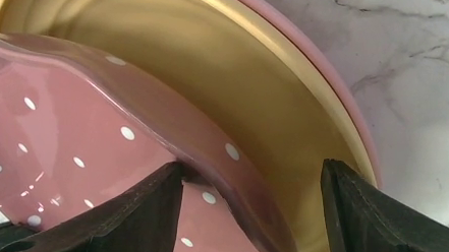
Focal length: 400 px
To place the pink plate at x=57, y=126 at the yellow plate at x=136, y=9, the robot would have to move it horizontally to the right in the image.
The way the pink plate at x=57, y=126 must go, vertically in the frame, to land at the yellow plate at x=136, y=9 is up.
